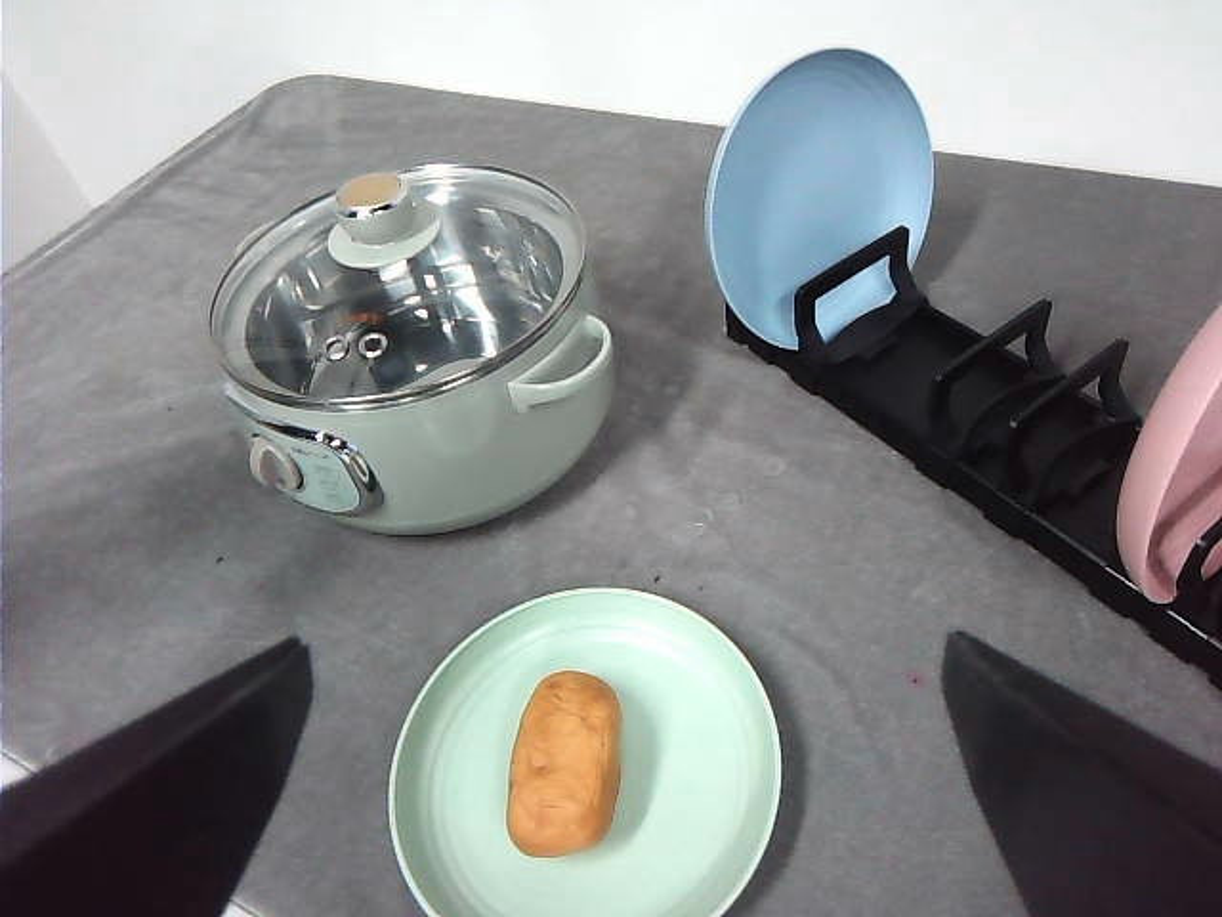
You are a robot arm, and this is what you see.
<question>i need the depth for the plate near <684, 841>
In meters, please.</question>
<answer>approx. 0.427 meters</answer>
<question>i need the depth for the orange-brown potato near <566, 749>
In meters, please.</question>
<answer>approx. 0.416 meters</answer>
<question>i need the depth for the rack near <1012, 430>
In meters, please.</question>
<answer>approx. 0.492 meters</answer>
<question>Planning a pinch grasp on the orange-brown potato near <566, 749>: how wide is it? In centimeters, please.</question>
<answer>approx. 5.2 centimeters</answer>
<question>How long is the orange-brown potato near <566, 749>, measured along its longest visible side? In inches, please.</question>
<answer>approx. 3.4 inches</answer>
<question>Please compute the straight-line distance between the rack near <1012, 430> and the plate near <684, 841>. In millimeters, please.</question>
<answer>approx. 287 millimeters</answer>
